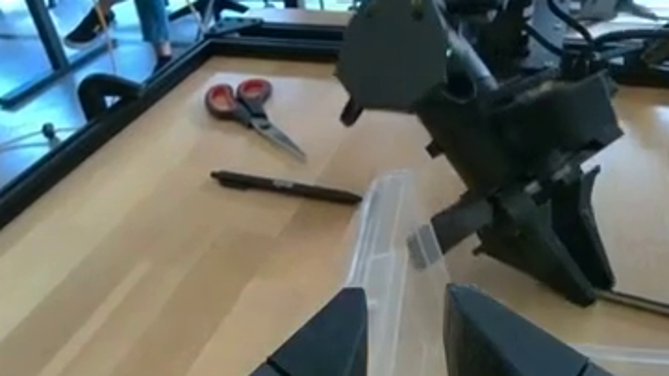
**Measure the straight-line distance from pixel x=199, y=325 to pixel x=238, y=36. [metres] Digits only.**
0.527

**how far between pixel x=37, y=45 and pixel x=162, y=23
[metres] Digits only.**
1.324

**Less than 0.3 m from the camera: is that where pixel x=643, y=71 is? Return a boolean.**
False

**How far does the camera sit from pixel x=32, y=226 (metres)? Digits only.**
0.523

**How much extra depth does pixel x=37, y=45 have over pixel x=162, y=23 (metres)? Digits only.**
0.790

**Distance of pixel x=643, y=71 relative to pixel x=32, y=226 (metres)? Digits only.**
0.621

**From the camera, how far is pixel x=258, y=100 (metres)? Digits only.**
0.669

